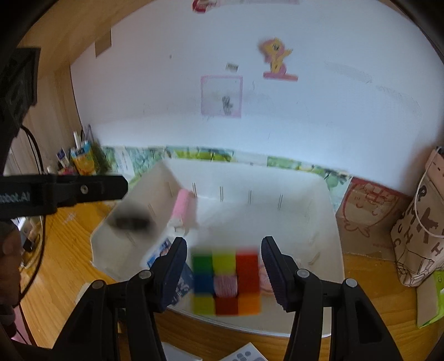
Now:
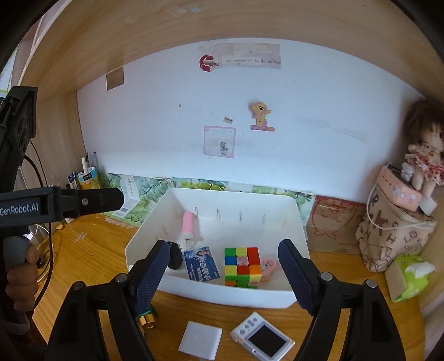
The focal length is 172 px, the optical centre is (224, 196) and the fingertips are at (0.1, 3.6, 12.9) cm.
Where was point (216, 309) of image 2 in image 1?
[200, 327]
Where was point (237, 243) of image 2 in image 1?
[241, 234]
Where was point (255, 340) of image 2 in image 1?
out of view
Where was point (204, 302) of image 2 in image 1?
[186, 315]
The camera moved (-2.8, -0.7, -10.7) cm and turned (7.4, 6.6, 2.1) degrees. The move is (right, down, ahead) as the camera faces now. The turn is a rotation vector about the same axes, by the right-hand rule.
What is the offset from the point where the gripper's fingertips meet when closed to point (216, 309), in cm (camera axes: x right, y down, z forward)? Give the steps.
Same point in image 1: (200, 327)
Lens distortion: too large to triangulate
Estimated depth ≈ 25.1 cm
Right of the camera ≈ -1.5 cm
Down from the camera ≈ 19.8 cm
Offset = (right, down, depth) - fingertips = (-1.5, 19.8, 25.1) - (0.1, 3.6, 12.9) = (-1.6, 16.2, 12.2) cm
Between the fingers? no
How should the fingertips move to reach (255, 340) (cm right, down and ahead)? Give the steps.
Same point in image 1: out of view, so can't triangulate
Estimated depth ≈ 18.2 cm
Right of the camera ≈ 4.5 cm
Down from the camera ≈ 21.1 cm
Offset = (right, down, depth) - fingertips = (4.5, 21.1, 18.2) - (0.1, 3.6, 12.9) = (4.4, 17.5, 5.3) cm
Between the fingers? no
